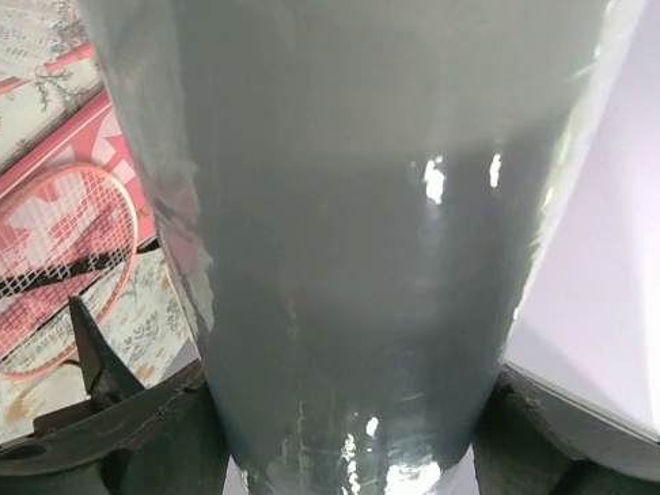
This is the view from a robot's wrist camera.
| the surface at x=11, y=6 vs the surface at x=364, y=216 closest | The surface at x=364, y=216 |
| farther-by the surface at x=128, y=240 vs the surface at x=437, y=12 | 0.544 metres |
| the surface at x=364, y=216–the surface at x=353, y=331 distance | 0.021 metres |
| range to the surface at x=353, y=331 | 0.078 metres |
| the surface at x=250, y=212 distance to camera | 0.067 metres |
| measured distance the surface at x=11, y=6 to the surface at x=128, y=240 | 0.286 metres |
| dist the surface at x=250, y=212 to the surface at x=217, y=266 | 0.013 metres |
| camera depth of the surface at x=217, y=266 | 0.076 metres |
